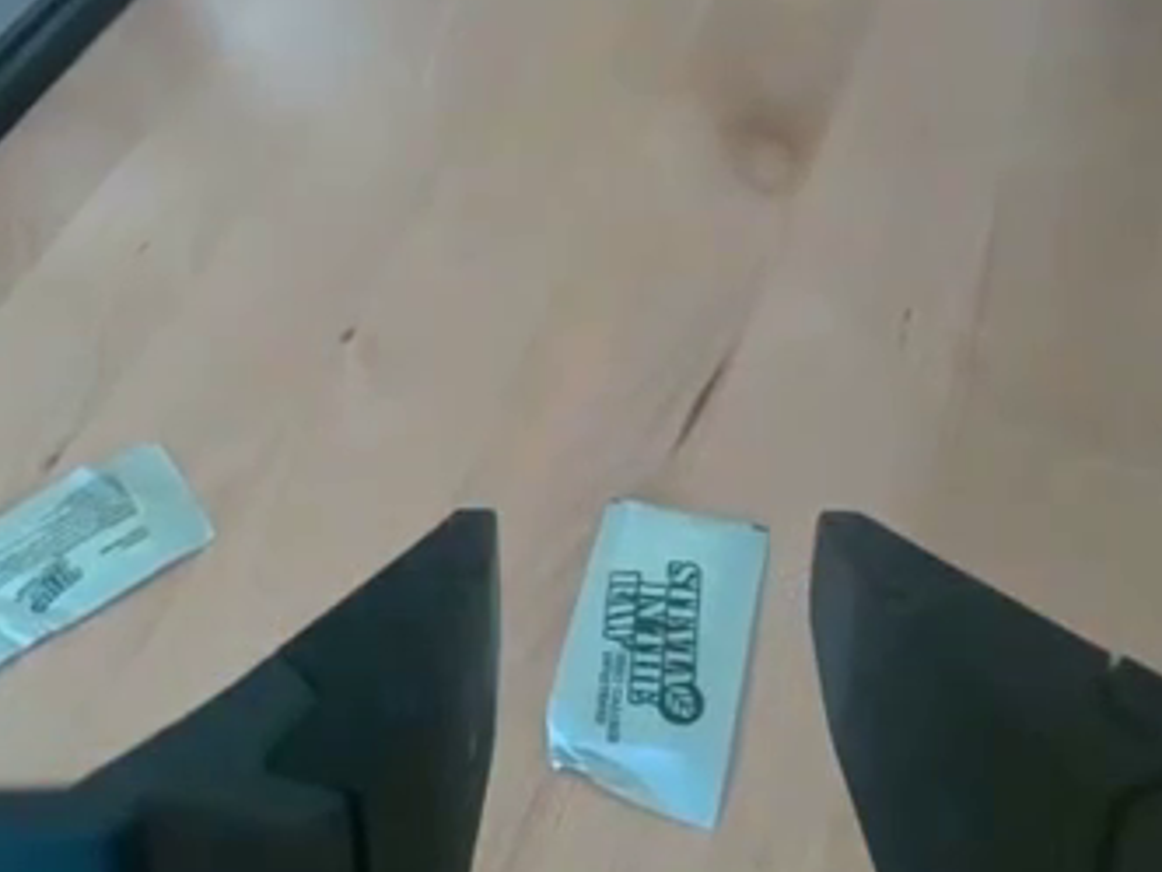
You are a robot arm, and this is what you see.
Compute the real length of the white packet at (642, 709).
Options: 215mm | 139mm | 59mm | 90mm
59mm
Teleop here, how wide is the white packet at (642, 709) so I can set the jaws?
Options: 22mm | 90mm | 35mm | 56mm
35mm
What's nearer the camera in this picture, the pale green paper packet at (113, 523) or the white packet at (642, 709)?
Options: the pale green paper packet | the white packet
the white packet
